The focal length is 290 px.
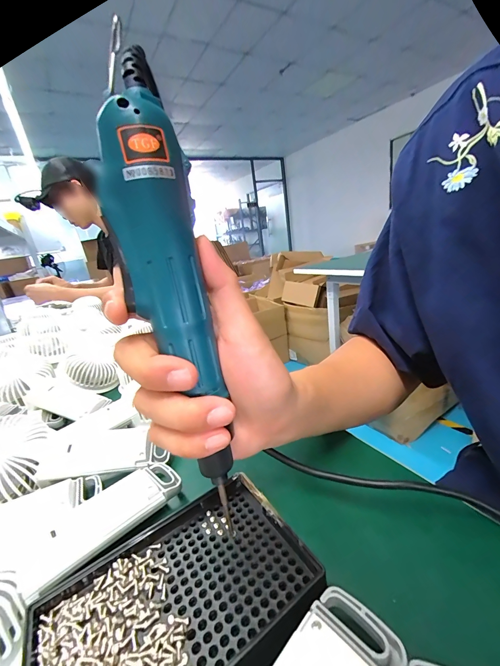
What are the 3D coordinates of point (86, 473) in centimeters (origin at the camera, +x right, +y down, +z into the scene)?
(-14.2, 12.2, 24.8)

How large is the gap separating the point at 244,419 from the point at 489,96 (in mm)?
261

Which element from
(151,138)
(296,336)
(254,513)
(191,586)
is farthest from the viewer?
(296,336)

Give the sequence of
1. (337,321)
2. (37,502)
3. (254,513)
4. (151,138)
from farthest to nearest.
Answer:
(337,321) → (37,502) → (254,513) → (151,138)

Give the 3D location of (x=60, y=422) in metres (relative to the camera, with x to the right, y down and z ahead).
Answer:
(-0.228, 0.108, 0.346)

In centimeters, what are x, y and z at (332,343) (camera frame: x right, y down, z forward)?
(38.3, 4.9, 133.3)

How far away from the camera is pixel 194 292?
0.498 ft

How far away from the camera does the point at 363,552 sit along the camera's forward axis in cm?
18.1

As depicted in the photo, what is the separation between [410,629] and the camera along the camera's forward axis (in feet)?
0.470

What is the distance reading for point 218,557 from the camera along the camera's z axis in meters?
0.174

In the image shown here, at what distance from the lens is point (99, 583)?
16.8 cm

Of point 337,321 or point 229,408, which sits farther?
point 337,321

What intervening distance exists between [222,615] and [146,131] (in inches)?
9.36

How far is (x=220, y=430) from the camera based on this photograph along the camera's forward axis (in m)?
0.152

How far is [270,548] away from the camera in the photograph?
175 millimetres

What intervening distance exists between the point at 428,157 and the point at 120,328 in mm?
567

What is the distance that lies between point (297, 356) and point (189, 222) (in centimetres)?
173.6

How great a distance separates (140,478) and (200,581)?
92 mm

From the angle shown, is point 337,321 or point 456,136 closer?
point 456,136

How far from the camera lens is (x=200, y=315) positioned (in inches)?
6.02

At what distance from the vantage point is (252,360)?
0.158 meters

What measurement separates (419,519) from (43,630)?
22.8 cm

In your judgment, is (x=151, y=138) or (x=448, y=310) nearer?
(x=151, y=138)
